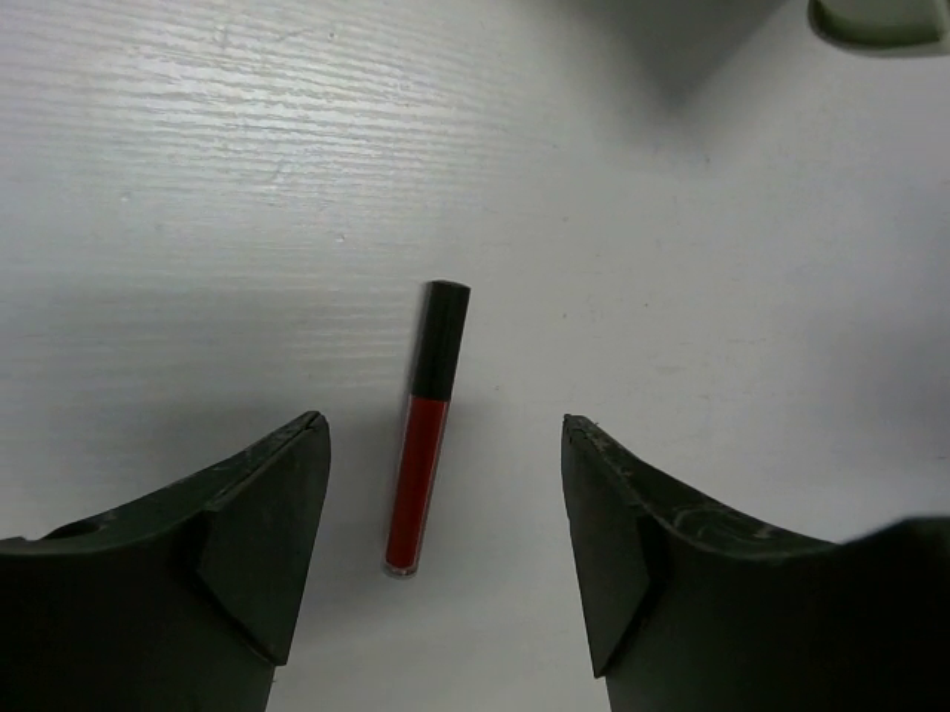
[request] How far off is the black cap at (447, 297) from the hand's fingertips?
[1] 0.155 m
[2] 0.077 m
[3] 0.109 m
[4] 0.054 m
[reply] 4
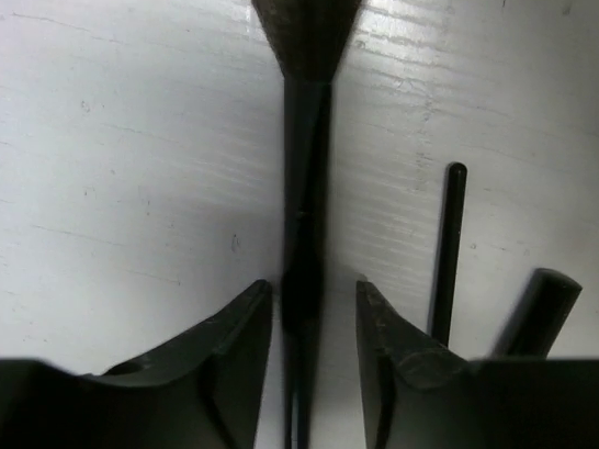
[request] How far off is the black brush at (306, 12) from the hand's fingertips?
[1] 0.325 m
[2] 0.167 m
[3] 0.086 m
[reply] 3
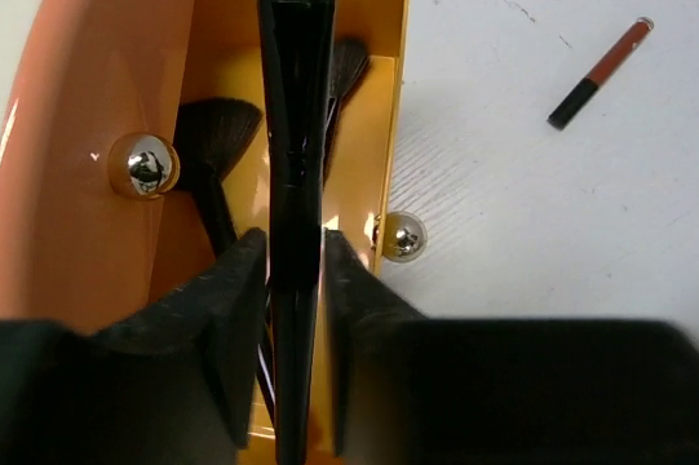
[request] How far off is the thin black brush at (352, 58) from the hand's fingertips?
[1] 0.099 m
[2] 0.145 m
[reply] 2
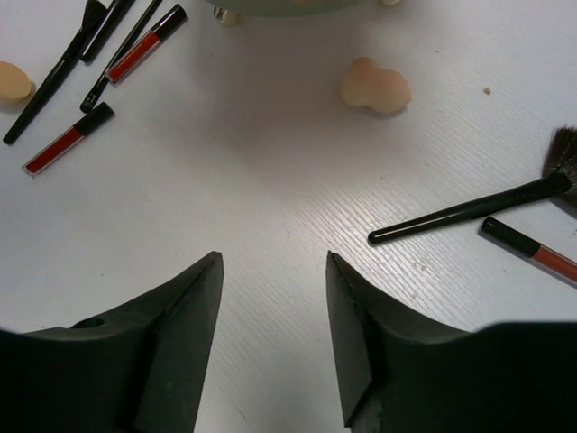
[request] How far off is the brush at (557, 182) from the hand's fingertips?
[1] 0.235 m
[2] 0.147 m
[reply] 1
